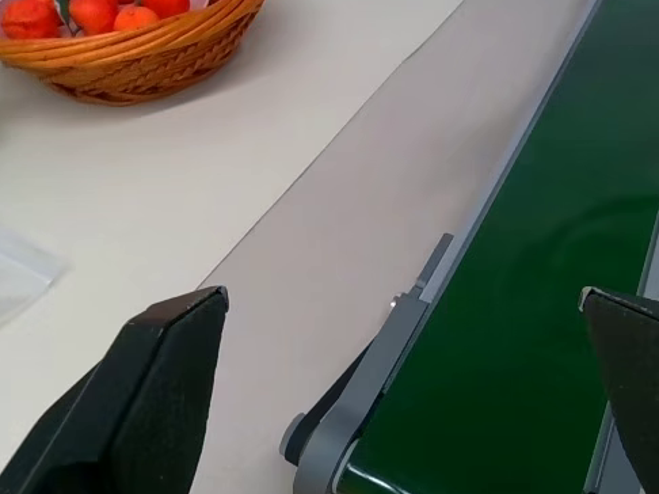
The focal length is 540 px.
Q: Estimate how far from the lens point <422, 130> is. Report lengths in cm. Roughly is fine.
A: 40 cm
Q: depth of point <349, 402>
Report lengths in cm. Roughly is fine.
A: 19 cm
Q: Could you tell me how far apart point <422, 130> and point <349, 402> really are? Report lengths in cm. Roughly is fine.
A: 26 cm
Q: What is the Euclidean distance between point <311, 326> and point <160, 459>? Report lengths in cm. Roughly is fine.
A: 23 cm
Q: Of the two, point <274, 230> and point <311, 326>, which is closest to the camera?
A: point <311, 326>
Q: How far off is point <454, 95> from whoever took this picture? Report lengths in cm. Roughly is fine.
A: 43 cm
